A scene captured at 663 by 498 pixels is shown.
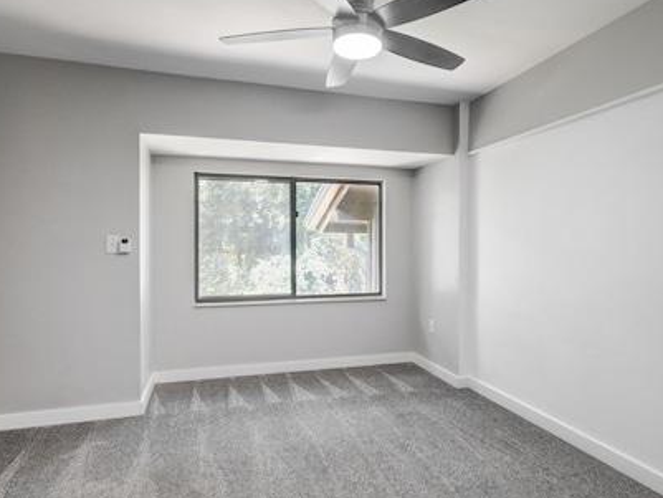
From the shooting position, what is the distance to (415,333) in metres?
4.92

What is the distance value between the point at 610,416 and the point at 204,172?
12.3 feet

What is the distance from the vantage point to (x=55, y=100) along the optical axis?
342 cm

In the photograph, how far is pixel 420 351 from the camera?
4.81m

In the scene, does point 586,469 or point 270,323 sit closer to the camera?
point 586,469

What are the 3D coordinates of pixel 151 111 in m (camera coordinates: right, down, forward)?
(-1.27, -0.98, 3.58)

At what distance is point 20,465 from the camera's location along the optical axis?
2824mm

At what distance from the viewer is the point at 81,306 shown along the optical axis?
3480 mm

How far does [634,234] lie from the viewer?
2424 mm

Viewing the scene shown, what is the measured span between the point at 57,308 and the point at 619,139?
3704mm

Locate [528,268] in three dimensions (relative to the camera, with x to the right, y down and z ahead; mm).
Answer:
(1409, 143, 3294)

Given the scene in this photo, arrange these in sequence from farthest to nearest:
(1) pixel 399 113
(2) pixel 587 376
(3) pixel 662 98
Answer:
(1) pixel 399 113, (2) pixel 587 376, (3) pixel 662 98

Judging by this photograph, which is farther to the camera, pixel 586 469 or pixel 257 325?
pixel 257 325

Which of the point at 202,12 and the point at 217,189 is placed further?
the point at 217,189

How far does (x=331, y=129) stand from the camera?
392 cm

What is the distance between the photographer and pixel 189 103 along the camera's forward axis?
3638mm

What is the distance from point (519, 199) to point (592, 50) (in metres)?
1.09

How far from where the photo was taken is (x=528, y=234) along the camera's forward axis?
3298mm

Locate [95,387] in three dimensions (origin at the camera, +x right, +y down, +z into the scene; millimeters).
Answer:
(-1631, 973, 3513)

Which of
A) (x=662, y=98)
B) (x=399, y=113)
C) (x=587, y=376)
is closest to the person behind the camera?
(x=662, y=98)

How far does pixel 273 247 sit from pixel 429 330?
5.68ft

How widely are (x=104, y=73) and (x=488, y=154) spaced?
9.50 feet

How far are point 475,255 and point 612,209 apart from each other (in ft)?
4.82
